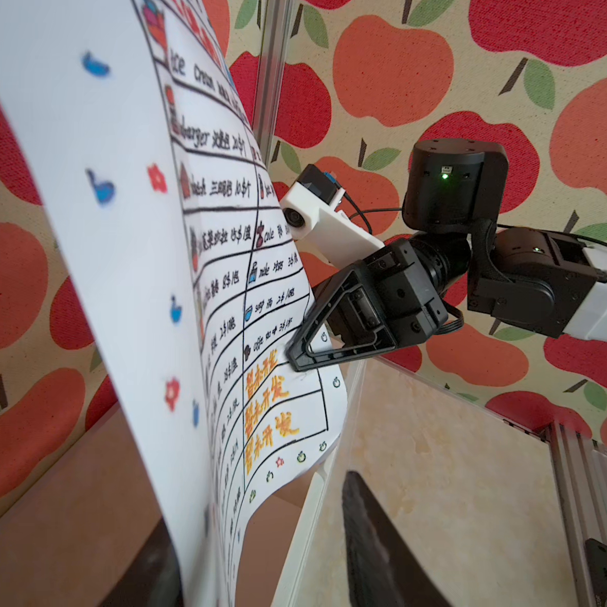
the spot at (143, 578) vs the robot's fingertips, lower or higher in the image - lower
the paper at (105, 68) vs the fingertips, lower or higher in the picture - higher
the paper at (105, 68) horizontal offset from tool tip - left by 2.4 cm
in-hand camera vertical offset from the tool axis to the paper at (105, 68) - up by 9.2 cm
